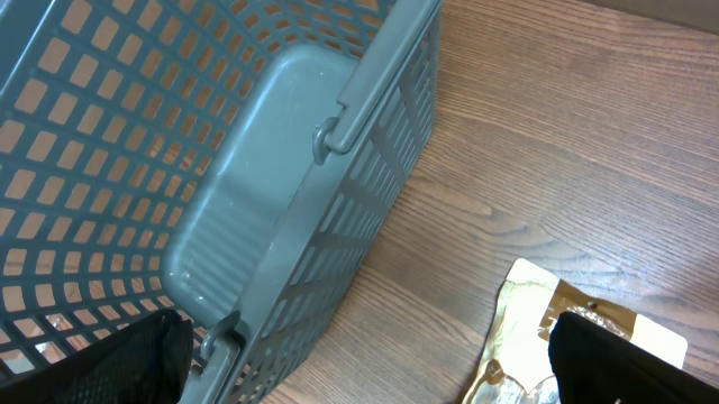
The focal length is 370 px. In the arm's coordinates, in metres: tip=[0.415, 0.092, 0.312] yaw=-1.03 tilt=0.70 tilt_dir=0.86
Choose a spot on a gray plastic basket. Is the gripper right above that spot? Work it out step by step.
Gray plastic basket: at (218, 121)
Spot straight below the gripper: (435, 291)
Gap right in the picture ≈ -0.246 m
Gap up in the picture ≈ 0.197 m
Picture right, in the arm's axes = (cos(yaw), sin(yaw)) = (cos(-1.03), sin(-1.03)) = (0.515, -0.857)
Picture up, in the arm's axes = (-sin(yaw), cos(yaw)) = (0.857, 0.515)
Move = gap right × picture right + gap up × picture up = -0.246 × (0.515, -0.857) + 0.197 × (0.857, 0.515) = (0.042, 0.312) m
Goal = tip + move = (0.415, 0.092) + (0.042, 0.312) = (0.457, 0.404) m
Length of the move = √(0.042² + 0.312²) = 0.315 m
Lined up (within 0.02 m)? 0.315 ≥ 0.02, so no
